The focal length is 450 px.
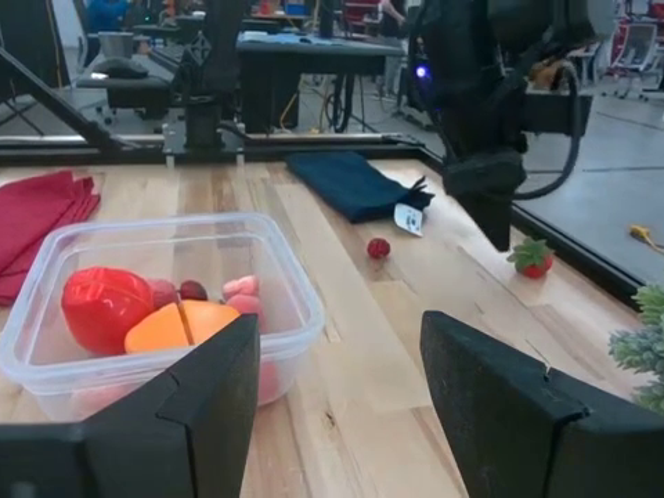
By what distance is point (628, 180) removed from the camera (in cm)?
344.2

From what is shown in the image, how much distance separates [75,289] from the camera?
10.95 inches

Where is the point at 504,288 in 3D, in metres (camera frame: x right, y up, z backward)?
(0.161, -0.037, -0.435)

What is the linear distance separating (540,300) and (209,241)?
11.78 inches

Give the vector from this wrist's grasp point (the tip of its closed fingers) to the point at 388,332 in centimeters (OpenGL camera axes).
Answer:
(4.1, -4.8, -25.1)

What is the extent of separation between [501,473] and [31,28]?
182.96 inches

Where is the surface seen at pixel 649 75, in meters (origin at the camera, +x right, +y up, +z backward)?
(3.278, 1.801, -4.878)

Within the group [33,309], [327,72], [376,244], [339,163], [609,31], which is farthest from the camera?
[327,72]

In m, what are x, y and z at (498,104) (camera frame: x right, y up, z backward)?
(0.132, 0.116, -0.369)

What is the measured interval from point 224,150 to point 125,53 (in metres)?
0.737

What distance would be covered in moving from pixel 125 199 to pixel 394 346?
395 mm

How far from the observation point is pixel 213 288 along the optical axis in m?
0.392

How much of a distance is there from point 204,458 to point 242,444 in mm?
24

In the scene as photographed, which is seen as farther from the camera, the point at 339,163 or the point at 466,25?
the point at 339,163

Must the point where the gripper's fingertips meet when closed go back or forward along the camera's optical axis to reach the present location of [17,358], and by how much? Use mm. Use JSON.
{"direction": "forward", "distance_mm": 94}

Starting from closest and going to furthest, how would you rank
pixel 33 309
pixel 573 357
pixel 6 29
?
pixel 33 309, pixel 573 357, pixel 6 29

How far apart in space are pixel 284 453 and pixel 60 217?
37.8 cm

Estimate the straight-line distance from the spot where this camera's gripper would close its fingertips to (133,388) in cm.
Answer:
15.4

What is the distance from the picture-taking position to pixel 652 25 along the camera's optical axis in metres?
4.674

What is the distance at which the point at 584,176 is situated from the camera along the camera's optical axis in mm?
3477

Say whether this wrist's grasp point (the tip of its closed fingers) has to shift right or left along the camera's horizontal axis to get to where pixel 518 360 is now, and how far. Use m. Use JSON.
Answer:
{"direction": "right", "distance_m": 0.030}

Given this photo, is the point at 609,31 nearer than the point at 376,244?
Yes

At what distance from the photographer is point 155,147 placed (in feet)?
2.241

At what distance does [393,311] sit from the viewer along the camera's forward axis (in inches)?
15.15

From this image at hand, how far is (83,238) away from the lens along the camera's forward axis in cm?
32.1

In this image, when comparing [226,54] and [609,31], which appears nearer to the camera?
[609,31]

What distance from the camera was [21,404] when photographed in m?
0.263
